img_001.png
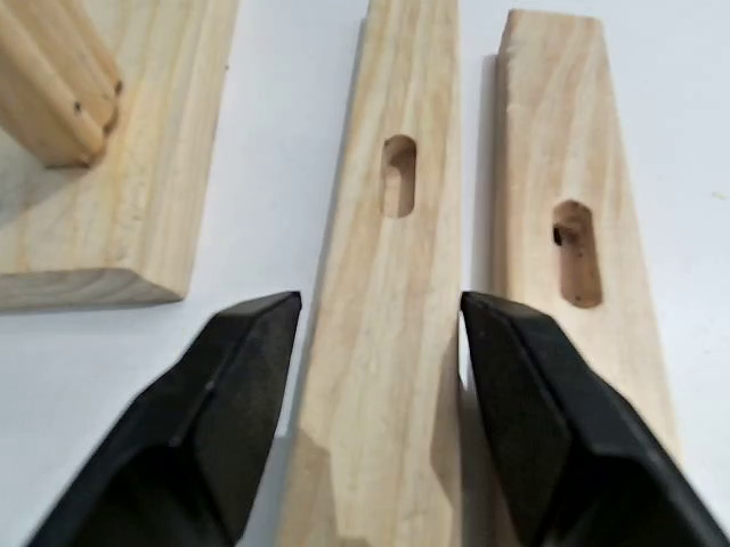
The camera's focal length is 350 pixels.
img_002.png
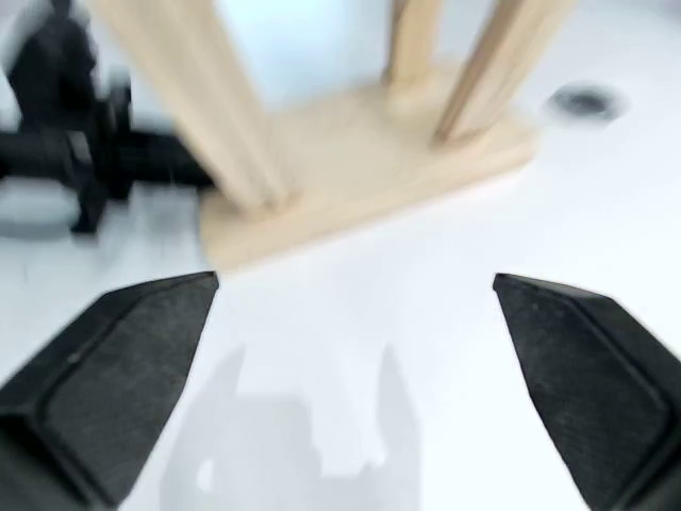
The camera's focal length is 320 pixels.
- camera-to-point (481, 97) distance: 19.5 centimetres
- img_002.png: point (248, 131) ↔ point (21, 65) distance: 12.2 centimetres
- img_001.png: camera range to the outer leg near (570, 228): 10.9 centimetres
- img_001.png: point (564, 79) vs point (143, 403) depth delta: 6.6 centimetres
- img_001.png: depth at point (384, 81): 12.4 centimetres
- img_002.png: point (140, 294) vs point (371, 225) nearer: point (140, 294)
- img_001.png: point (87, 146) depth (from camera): 9.6 centimetres
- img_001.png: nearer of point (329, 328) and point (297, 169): point (329, 328)
